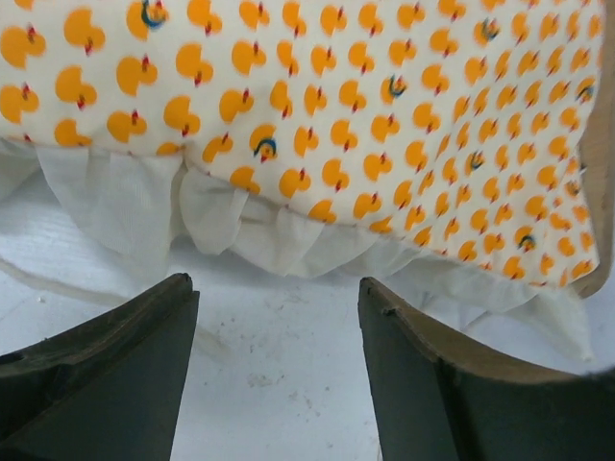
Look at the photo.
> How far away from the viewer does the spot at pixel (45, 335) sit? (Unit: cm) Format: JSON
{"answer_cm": 28.1}
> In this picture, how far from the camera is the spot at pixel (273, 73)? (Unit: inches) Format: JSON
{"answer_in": 7.5}
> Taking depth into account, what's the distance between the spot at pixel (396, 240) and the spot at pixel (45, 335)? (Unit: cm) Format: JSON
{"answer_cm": 24.9}
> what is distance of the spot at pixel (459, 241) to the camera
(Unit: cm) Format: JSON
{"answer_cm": 27.8}
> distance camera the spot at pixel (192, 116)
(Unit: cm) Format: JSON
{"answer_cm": 17.6}
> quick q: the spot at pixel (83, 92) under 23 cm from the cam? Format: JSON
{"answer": true}
